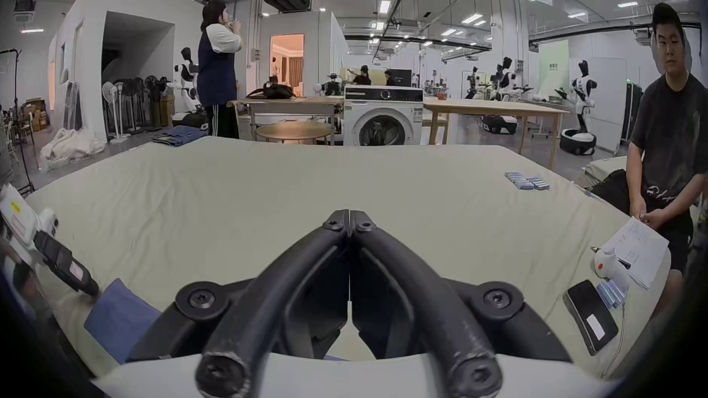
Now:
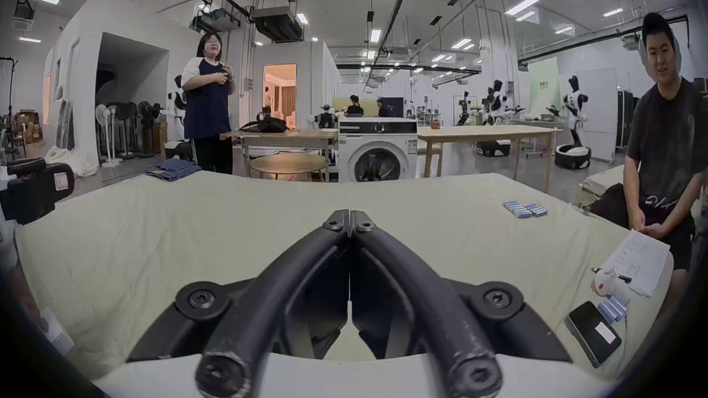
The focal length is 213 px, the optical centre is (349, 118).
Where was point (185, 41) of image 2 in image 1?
[191, 14]
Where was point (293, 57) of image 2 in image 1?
[301, 27]
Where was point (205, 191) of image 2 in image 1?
[211, 155]
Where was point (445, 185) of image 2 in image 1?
[449, 155]
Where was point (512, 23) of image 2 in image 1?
[525, 2]
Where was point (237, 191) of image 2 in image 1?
[243, 157]
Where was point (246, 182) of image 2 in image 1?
[253, 147]
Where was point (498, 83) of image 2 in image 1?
[508, 60]
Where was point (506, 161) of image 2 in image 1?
[512, 139]
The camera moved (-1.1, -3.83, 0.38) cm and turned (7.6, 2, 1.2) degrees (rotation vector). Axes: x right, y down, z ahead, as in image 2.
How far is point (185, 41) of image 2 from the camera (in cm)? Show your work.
In image 1: (191, 14)
Lens distortion: too large to triangulate
Estimated depth ~ 414.3 cm
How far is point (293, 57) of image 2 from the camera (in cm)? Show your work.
In image 1: (301, 27)
Lens distortion: too large to triangulate
Estimated depth ~ 638.3 cm
